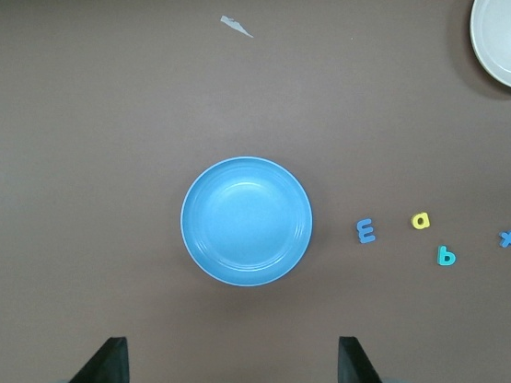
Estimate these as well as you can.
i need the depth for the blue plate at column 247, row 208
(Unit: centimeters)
The distance between the lens and the blue plate at column 247, row 208 is 55.2cm.
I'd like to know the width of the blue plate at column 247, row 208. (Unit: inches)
The estimated width of the blue plate at column 247, row 208 is 7.7in.
